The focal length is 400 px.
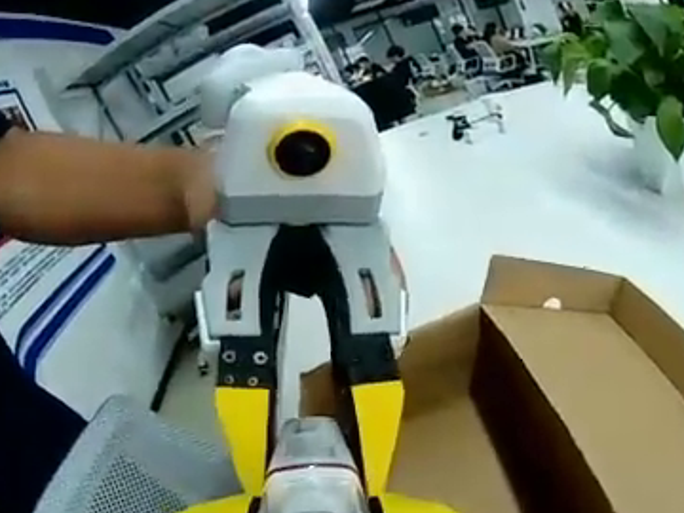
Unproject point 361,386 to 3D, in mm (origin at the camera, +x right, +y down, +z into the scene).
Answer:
(8, 48, 142)

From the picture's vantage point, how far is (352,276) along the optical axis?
0.175 meters

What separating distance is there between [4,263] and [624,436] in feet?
6.182

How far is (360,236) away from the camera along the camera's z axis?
0.189 meters

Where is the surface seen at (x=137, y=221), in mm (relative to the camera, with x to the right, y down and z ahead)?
(-137, -28, 247)

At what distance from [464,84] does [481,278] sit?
601.5 cm

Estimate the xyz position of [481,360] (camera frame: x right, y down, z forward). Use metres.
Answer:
(0.116, 0.082, 0.308)

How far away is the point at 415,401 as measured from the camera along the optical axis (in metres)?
0.323

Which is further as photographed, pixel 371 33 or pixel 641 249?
pixel 371 33

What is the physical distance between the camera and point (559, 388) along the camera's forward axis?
0.207 metres

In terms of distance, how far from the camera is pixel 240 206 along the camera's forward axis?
0.174 m

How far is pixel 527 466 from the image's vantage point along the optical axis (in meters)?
0.237

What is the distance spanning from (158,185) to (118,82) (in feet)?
10.288

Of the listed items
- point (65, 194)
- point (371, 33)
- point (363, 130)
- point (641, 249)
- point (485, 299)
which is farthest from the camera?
point (371, 33)

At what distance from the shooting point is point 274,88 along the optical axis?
152mm

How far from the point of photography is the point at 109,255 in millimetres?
1954

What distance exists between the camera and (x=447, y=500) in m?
0.245

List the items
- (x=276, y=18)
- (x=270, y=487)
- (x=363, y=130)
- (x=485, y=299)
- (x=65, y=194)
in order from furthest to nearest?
(x=276, y=18)
(x=485, y=299)
(x=65, y=194)
(x=363, y=130)
(x=270, y=487)

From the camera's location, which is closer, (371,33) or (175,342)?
(175,342)

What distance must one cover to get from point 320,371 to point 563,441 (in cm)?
18.6

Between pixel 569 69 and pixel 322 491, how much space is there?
0.610 m

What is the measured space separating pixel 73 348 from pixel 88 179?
1.649 meters

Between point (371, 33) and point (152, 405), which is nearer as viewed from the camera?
point (152, 405)
